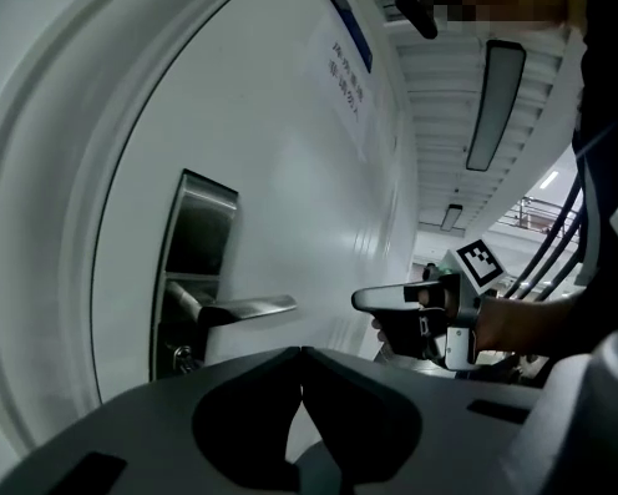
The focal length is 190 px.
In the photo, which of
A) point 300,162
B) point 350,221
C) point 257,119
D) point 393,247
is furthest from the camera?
point 393,247

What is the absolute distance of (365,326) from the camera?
1.017 metres

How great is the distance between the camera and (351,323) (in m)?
0.760

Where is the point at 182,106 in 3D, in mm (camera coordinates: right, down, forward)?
(-123, -143, 140)

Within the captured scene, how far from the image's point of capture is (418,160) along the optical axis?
2004 mm

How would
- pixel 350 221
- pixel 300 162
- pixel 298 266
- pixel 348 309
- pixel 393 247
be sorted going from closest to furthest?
pixel 300 162, pixel 298 266, pixel 350 221, pixel 348 309, pixel 393 247

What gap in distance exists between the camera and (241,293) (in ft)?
0.811

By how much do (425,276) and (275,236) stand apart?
22.8 centimetres

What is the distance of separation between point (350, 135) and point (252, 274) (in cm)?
42.3

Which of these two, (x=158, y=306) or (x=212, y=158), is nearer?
(x=158, y=306)

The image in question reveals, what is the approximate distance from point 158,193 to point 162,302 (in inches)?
4.16

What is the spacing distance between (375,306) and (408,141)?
5.010ft

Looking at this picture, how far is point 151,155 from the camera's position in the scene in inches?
5.11

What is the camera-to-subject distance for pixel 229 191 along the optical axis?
0.204m

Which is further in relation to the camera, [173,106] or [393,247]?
[393,247]

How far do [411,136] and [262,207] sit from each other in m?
1.773

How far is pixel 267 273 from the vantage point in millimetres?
286

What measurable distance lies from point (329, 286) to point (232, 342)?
299mm

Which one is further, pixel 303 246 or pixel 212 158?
pixel 303 246

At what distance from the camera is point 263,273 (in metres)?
0.279

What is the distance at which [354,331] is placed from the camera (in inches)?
32.59

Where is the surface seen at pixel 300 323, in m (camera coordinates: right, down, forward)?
(-0.017, 0.170, 0.401)

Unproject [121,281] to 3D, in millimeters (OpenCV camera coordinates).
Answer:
(-169, 29, 123)
